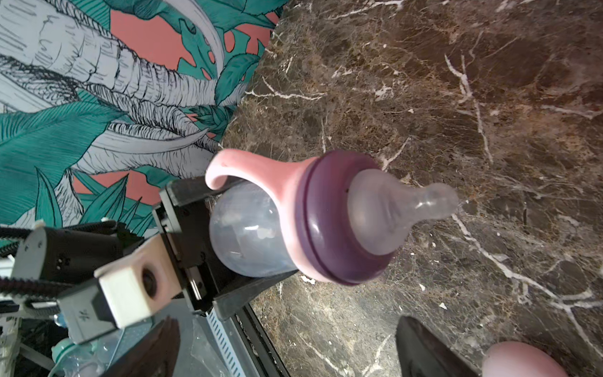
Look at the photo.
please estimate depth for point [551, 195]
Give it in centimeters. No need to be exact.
Approximately 28 cm
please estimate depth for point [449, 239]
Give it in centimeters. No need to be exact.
Approximately 32 cm
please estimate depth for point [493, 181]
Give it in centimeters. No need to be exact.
Approximately 31 cm
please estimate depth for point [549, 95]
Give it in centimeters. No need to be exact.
Approximately 30 cm
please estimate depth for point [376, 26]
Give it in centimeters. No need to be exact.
Approximately 46 cm
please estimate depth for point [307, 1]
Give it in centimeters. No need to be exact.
Approximately 60 cm
